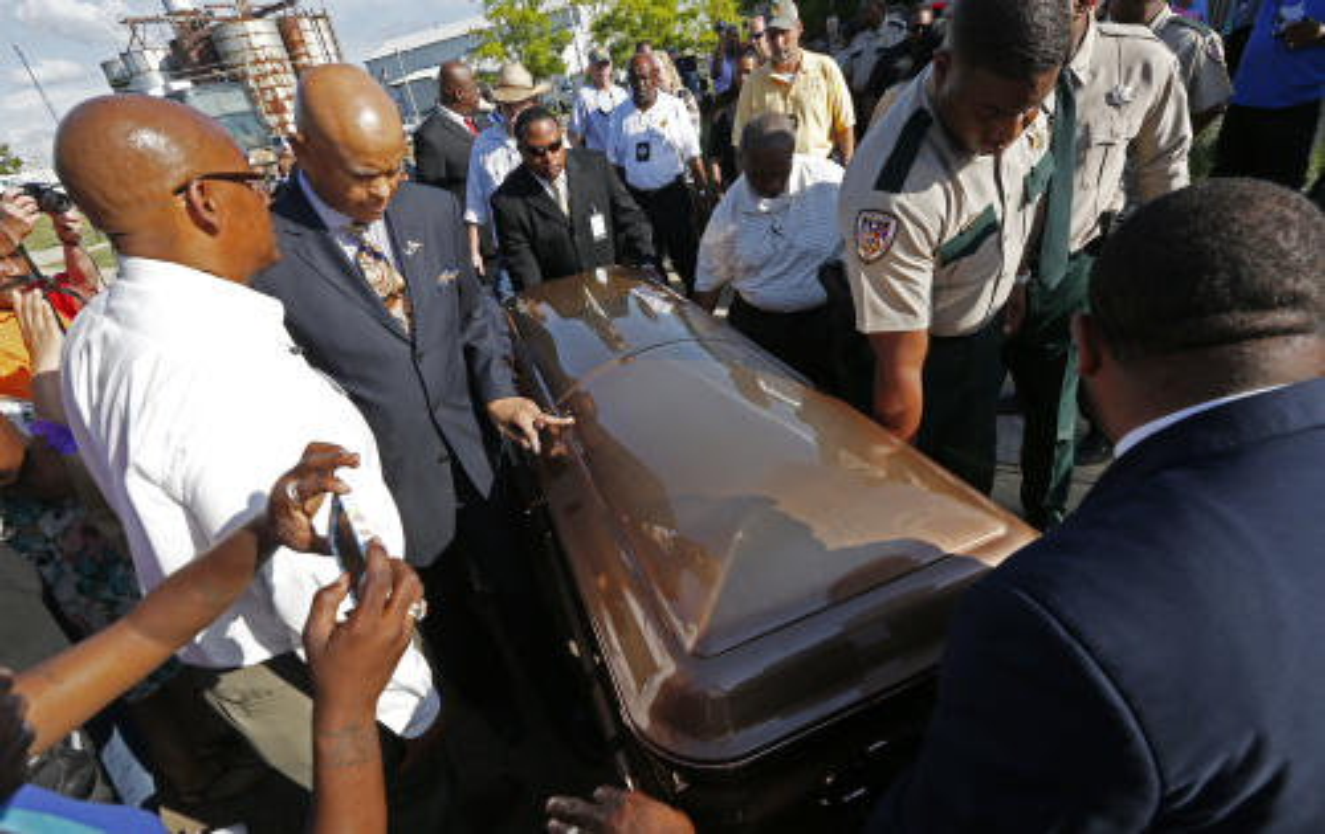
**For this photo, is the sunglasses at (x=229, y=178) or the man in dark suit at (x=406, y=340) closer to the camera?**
That would be the sunglasses.

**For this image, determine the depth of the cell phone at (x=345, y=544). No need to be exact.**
The cell phone at (x=345, y=544) sits about 85 centimetres away.

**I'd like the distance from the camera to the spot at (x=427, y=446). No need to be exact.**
The depth is 136 centimetres.

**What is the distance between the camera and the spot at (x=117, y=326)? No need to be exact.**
It's about 89 centimetres away.

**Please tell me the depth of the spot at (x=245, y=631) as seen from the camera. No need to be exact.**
Around 101 centimetres.

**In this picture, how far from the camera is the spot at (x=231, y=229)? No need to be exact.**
It's roughly 96 centimetres from the lens.

